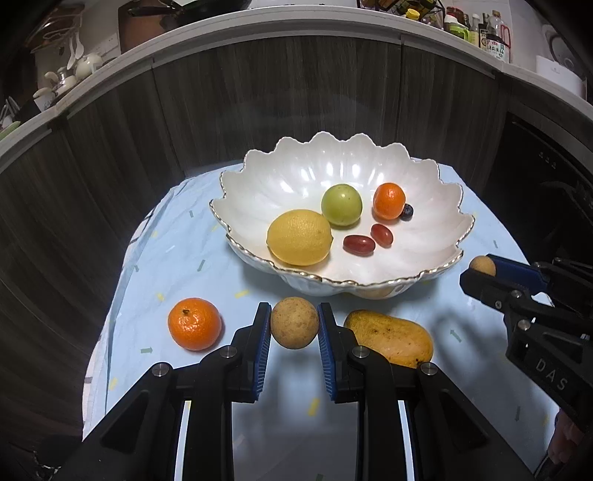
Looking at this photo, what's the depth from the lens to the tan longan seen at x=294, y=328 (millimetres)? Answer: 102 millimetres
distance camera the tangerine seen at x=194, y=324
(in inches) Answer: 6.3 inches
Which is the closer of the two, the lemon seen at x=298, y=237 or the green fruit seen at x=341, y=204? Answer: the lemon
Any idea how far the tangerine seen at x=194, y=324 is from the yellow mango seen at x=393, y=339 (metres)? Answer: 0.150 metres
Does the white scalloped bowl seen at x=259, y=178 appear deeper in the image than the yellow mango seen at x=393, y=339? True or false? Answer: true
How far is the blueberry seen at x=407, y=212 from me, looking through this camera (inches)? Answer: 10.1 inches
